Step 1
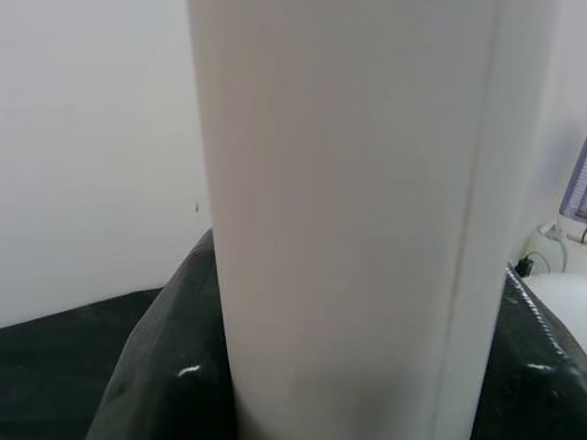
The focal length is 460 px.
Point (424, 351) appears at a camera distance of 5.6cm.
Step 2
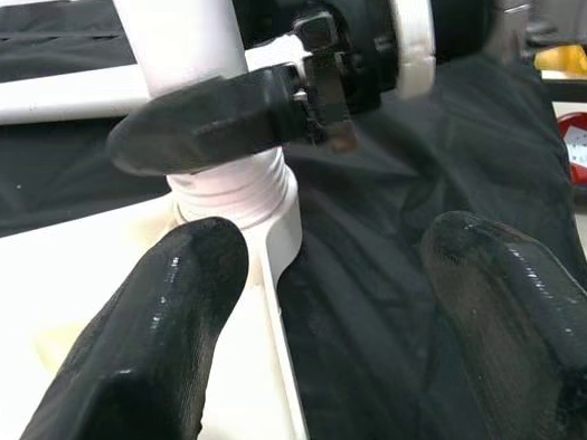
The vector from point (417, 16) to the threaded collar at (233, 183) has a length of 9.1cm.
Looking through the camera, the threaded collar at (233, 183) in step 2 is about 18.2cm away.
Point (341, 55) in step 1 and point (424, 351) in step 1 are 3.7cm apart.
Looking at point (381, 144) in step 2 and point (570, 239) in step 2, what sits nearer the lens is point (570, 239) in step 2.
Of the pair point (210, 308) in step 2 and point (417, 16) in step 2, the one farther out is point (417, 16) in step 2.
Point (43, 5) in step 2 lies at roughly 51.3cm from the camera.
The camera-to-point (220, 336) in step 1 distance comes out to 6.0cm.
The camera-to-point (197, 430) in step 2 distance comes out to 7.6cm.
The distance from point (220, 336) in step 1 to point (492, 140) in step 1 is 4.3cm.
